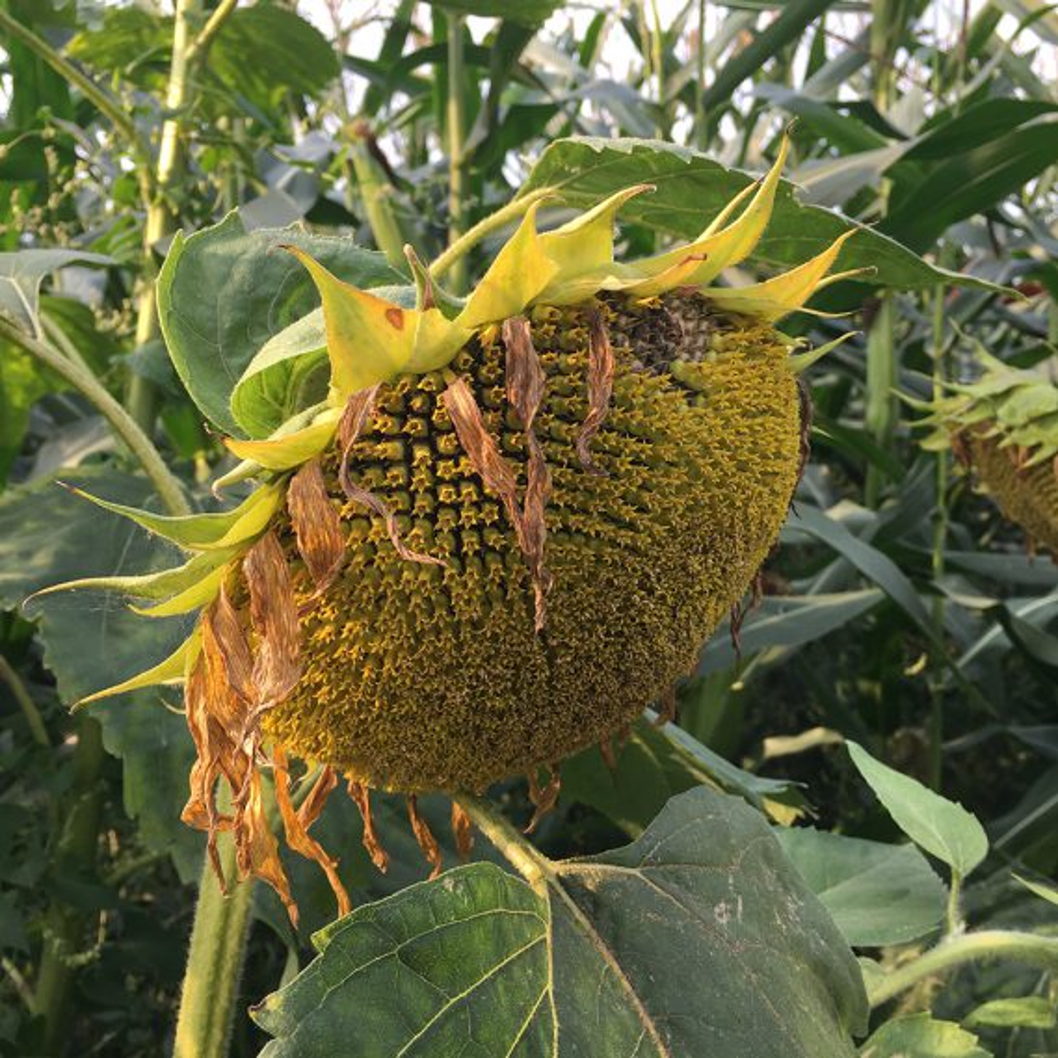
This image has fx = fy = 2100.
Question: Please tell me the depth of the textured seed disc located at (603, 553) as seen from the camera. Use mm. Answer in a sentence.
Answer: Relative to the camera, the textured seed disc located at (603, 553) sits at a depth of 596 millimeters.

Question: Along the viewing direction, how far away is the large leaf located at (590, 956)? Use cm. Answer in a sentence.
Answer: The large leaf located at (590, 956) is at a depth of 63.6 centimeters.

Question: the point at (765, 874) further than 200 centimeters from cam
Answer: No

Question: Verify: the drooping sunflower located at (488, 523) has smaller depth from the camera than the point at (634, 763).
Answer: Yes

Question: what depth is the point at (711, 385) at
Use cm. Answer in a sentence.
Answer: The distance from the camera to the point at (711, 385) is 61.7 centimeters.

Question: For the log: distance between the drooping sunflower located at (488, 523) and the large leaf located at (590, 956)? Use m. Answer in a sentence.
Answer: The drooping sunflower located at (488, 523) and the large leaf located at (590, 956) sit about 0.143 meters from each other.

